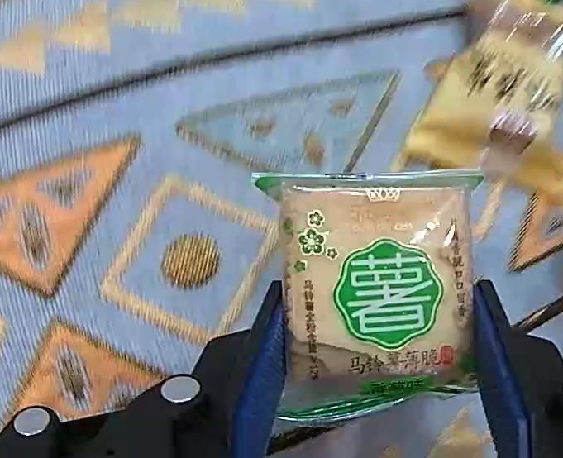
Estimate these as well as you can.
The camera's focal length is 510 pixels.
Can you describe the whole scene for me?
A black gripper reaches in from the bottom, with its fingers on either side of a small packet with green edges and Chinese writing. Beneath it is a light blue cloth decorated with orange and tan triangles and other shapes. Part of a yellow packet is visible in the upper right corner.
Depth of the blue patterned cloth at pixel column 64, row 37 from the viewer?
around 16.7 cm
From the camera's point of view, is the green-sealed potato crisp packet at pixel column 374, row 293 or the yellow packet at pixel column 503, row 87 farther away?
the yellow packet
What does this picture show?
A clear packet with green edges and a green Chinese-character label sits between two dark gripper fingers above a blue patterned cloth.
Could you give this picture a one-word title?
Snacks
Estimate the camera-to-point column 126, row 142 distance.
around 16.1 cm
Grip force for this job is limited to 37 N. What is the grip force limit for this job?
The grip force limit is 37 N.
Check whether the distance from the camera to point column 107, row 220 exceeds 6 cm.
yes
